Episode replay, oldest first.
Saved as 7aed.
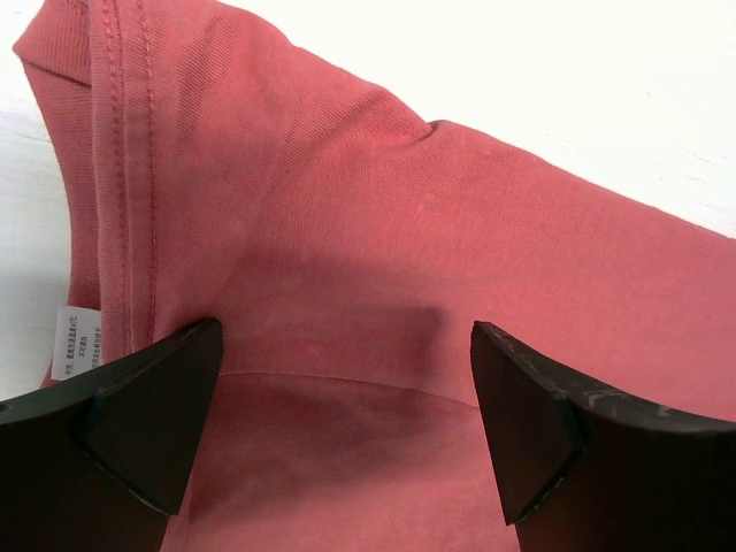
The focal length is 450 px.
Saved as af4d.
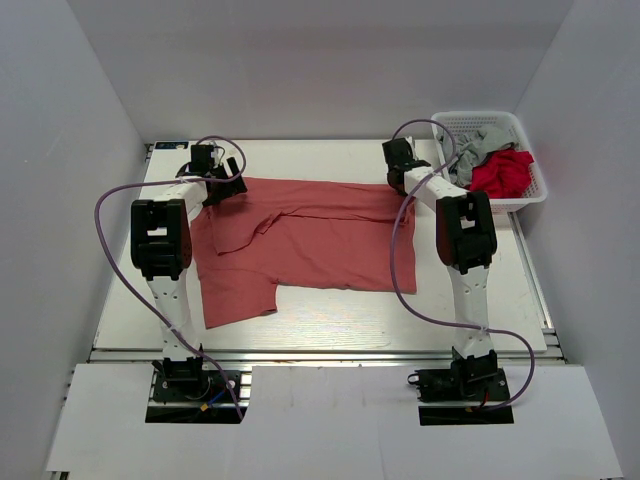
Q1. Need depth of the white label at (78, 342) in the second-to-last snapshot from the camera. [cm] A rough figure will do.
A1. approximately 13 centimeters

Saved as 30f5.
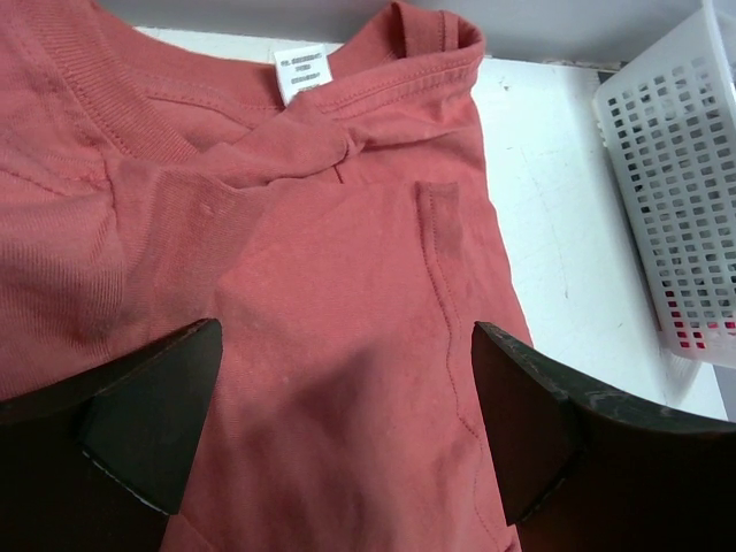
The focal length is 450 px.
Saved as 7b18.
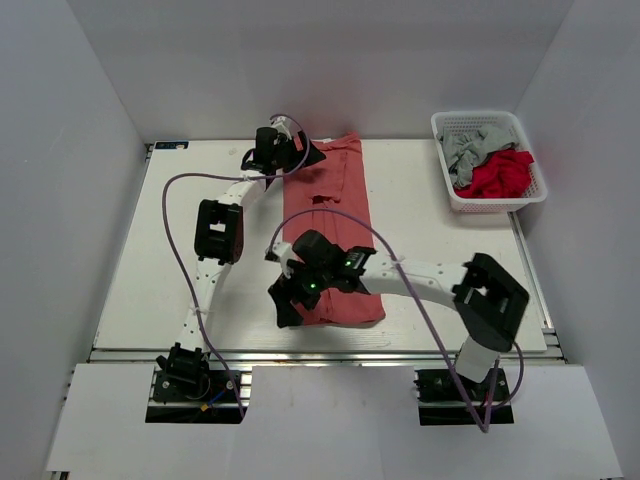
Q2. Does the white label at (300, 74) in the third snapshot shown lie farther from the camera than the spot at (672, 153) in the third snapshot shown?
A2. no

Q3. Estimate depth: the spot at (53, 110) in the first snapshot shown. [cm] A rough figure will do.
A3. approximately 12 centimeters

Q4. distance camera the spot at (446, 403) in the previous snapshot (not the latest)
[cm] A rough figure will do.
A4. approximately 22 centimeters

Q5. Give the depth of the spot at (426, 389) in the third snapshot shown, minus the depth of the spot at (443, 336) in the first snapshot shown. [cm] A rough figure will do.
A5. 4 centimeters

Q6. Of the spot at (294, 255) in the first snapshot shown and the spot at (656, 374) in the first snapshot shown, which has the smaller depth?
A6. the spot at (294, 255) in the first snapshot shown

